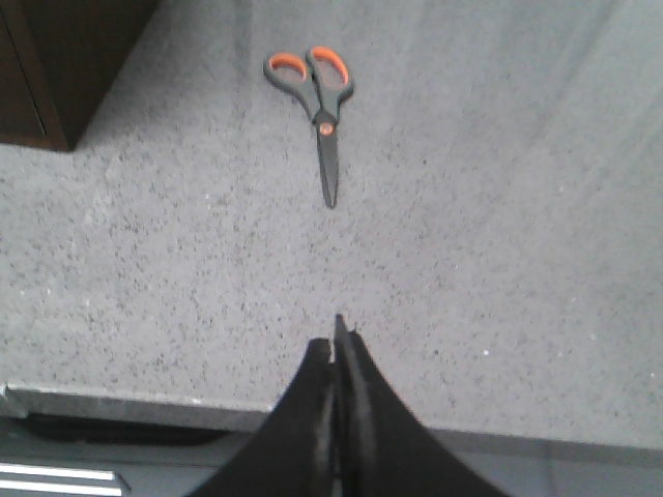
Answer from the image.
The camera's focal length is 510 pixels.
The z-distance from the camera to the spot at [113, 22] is 0.404 m.
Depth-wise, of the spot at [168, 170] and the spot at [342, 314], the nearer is the spot at [342, 314].
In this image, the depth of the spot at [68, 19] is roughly 0.331 m.
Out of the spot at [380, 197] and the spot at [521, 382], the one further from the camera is the spot at [380, 197].
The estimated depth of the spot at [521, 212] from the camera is 0.397 m.
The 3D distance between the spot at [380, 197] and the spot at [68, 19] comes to 0.241 m.
